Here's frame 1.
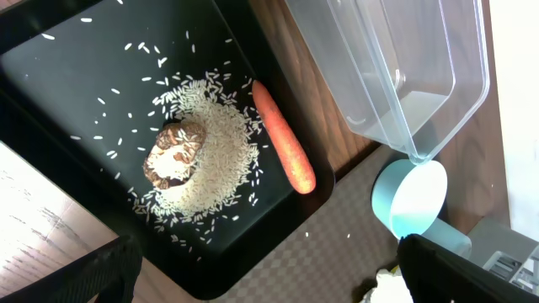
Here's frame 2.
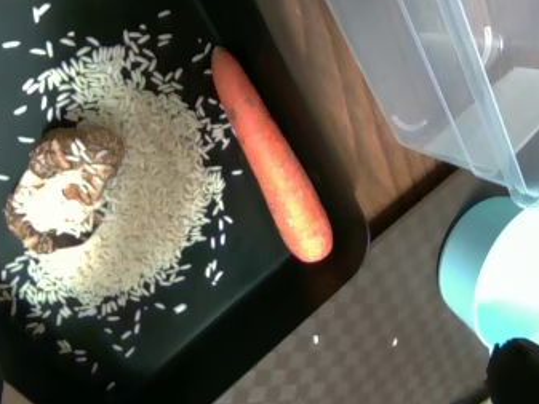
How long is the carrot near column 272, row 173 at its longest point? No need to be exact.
13 cm.
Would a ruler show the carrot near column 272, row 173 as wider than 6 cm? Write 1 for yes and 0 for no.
0
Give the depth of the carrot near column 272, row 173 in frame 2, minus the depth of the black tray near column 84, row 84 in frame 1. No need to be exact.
8 cm.
